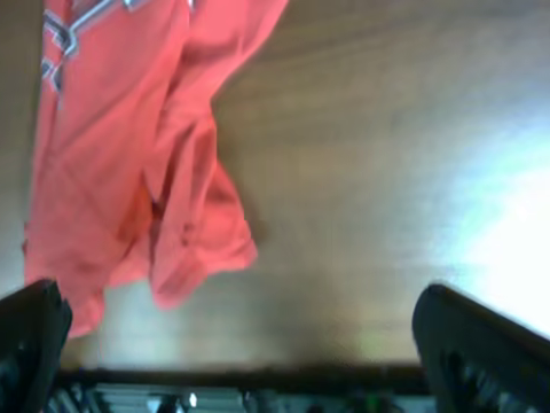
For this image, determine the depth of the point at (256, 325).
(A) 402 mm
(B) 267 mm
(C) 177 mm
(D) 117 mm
(A) 402 mm

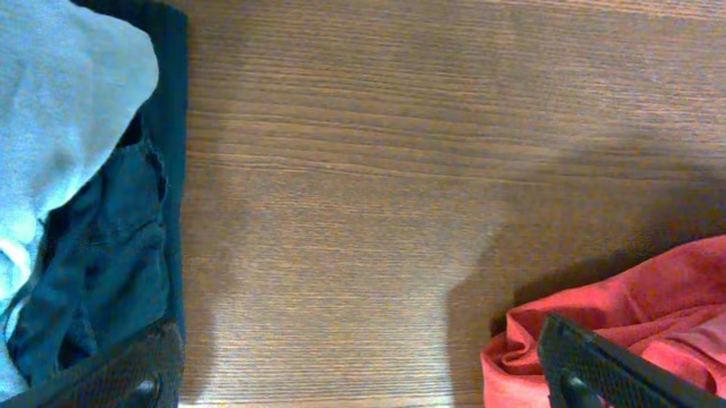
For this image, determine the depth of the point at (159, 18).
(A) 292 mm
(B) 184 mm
(B) 184 mm

